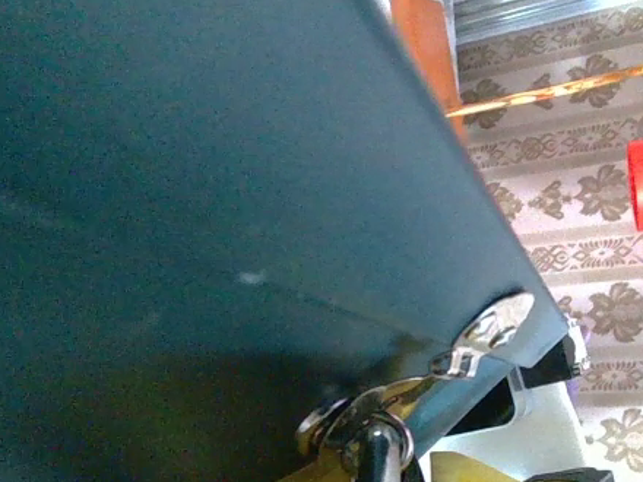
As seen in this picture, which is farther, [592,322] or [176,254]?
[592,322]

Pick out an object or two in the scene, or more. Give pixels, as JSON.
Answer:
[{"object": "blue box", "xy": [176, 193]}]

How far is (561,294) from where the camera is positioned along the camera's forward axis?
63.8 centimetres

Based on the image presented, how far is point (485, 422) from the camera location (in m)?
0.18

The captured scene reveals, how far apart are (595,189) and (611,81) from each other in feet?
0.59

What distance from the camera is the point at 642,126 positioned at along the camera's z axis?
2.084 ft

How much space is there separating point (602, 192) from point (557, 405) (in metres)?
0.53

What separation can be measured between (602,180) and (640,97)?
10.8 cm

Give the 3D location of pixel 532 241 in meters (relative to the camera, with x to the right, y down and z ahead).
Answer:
(0.256, 0.000, 0.668)

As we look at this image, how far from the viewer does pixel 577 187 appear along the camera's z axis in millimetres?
656

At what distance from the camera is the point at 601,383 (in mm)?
597

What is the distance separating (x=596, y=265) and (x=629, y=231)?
0.05 m

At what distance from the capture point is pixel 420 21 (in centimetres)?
51.4

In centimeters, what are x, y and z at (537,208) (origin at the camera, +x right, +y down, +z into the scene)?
(26.3, -4.0, 67.4)

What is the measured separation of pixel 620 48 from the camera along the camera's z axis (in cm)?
66.5

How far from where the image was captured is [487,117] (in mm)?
731
